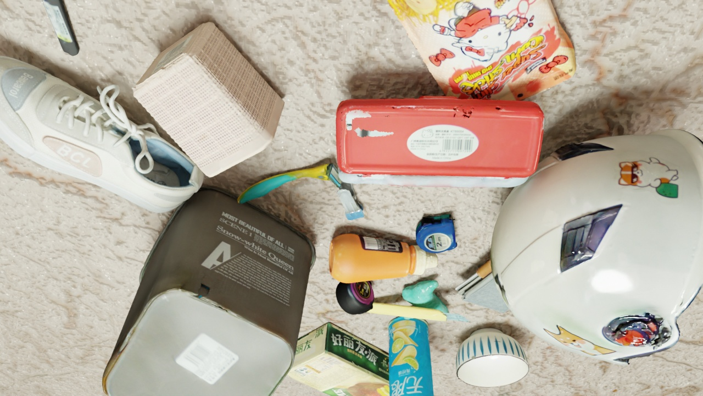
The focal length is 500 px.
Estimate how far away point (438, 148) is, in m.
0.481
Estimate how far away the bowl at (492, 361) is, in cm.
84.4
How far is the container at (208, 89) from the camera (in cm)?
49.8
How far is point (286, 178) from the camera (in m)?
0.600
